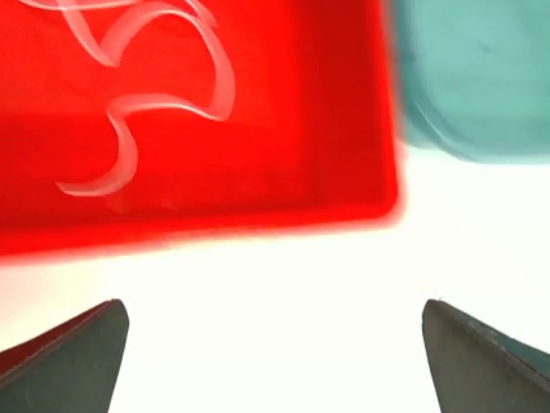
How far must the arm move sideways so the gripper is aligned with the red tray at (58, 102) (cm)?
Should be 12.7cm to the left.

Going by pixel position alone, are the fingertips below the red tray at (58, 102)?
Yes.

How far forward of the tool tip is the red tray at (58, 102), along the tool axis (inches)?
Roughly 7.8in.

